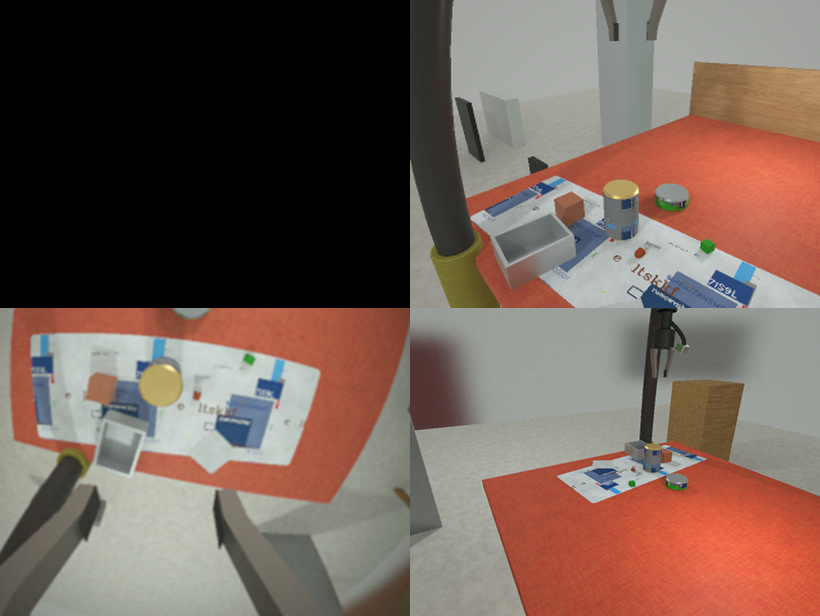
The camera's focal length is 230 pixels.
Range to the tile near x=213, y=452? Report lengths in centimeters.
56 centimetres
Range to the block near x=101, y=388? Report lengths in centimeters.
39 centimetres
Range to the bin near x=120, y=443? Report lengths in centimeters.
51 centimetres
